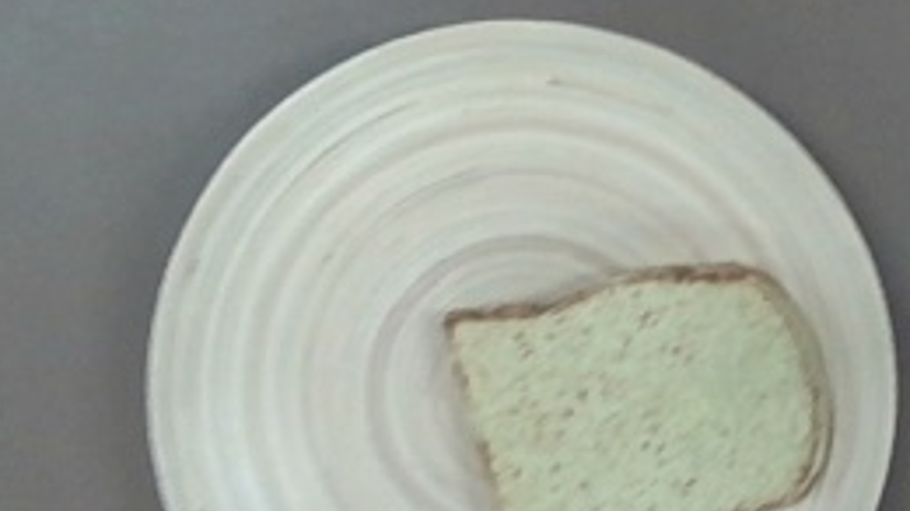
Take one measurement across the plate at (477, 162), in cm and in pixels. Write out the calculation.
True size ≈ 30.8 cm
Opposite edges: (148, 392), (894, 392)
Size in pixels = 894 - 148 = 746 px
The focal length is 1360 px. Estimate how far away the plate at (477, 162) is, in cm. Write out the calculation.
Distance from the camera = focal length * true size / size in pixels = 1360 * 30.8 / 746 = 56.2 cm
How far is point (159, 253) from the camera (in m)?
0.581
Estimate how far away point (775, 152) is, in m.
0.552
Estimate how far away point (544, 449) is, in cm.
56.8
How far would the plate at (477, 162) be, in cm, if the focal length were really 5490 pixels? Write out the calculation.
Distance from the camera = focal length * true size / size in pixels = 5490 * 30.8 / 746 = 226.7 cm
